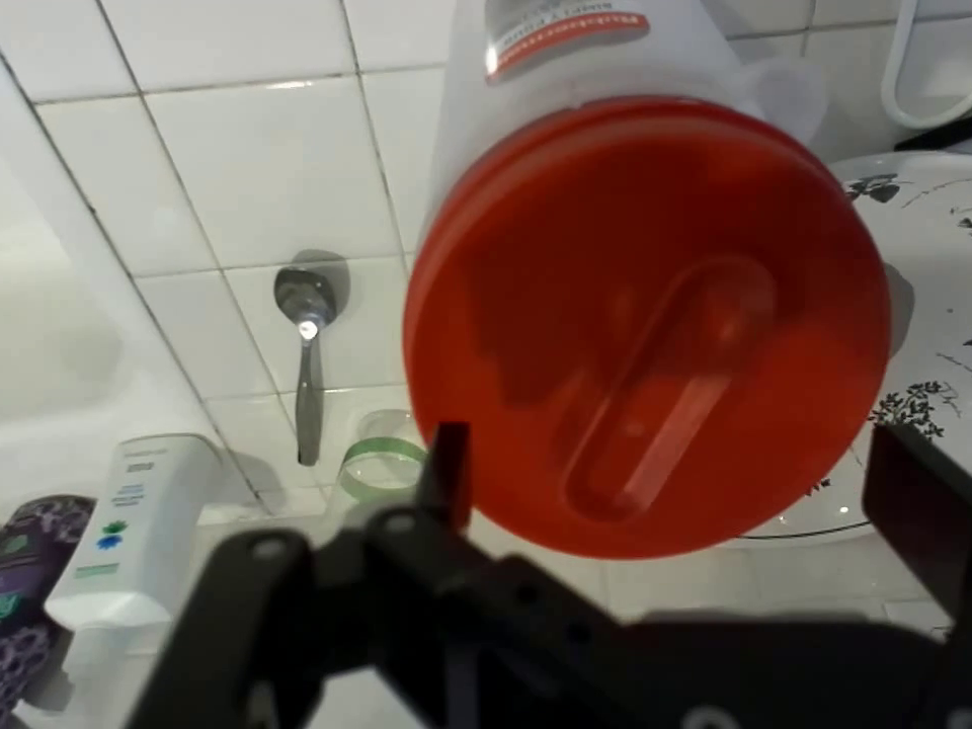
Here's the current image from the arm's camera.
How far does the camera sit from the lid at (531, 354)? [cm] Maybe 17.0 cm.
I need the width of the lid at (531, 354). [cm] About 11.2 cm.
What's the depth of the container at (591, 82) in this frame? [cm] The camera is 17.5 cm from the container at (591, 82).
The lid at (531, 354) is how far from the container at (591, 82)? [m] Somewhere around 0.066 m.
